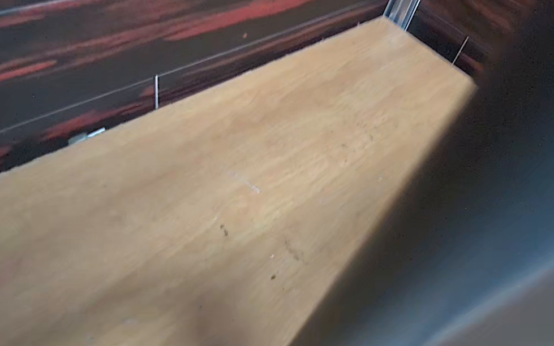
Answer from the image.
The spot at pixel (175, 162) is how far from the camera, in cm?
43.1
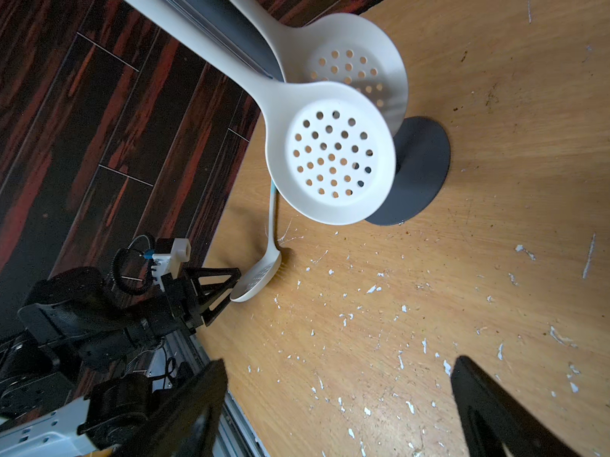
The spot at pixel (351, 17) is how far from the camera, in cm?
18.7
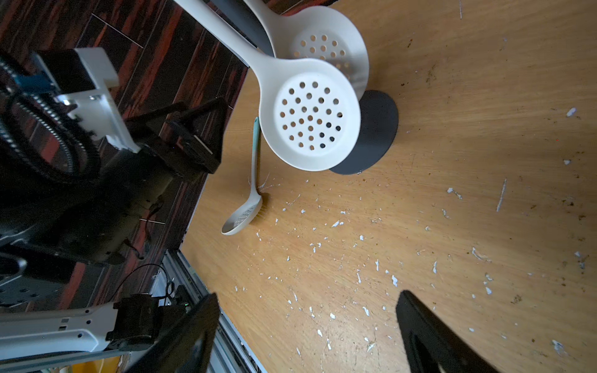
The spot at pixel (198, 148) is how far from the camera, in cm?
23.1
